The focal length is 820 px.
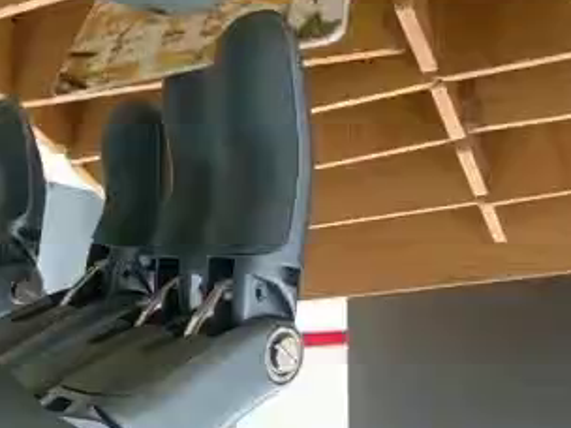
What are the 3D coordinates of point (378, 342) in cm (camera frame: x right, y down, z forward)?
(3.6, 5.0, 32.3)

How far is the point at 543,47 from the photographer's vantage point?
183mm

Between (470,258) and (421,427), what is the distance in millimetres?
85

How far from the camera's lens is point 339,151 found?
0.225 meters

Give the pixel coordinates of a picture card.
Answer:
(183,27)

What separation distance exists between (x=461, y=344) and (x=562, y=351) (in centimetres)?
3.6

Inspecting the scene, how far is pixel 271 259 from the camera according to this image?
138mm

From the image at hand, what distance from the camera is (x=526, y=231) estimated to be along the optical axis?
25.4 centimetres

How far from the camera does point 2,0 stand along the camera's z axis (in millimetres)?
174

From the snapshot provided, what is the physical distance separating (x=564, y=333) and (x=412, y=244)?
3.12 inches

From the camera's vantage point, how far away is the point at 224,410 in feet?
0.413

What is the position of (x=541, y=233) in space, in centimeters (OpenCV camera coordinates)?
(7.8, 0.6, 25.2)

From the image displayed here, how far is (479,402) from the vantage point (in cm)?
30.7

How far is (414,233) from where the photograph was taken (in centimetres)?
26.6
